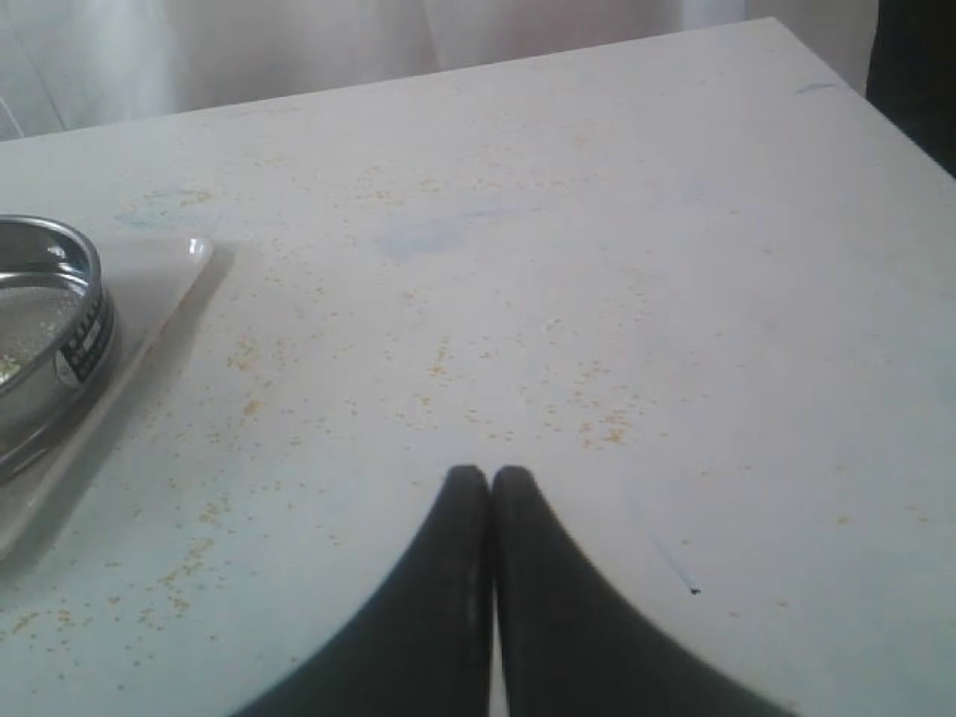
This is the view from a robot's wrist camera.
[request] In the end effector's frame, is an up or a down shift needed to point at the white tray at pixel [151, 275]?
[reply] Down
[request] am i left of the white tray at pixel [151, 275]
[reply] No
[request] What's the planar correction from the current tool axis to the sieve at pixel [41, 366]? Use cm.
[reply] Left: 18 cm and down: 5 cm
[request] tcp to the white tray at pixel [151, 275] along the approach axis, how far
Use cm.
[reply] ~35 cm
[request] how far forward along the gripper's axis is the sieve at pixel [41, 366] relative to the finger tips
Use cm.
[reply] ~19 cm
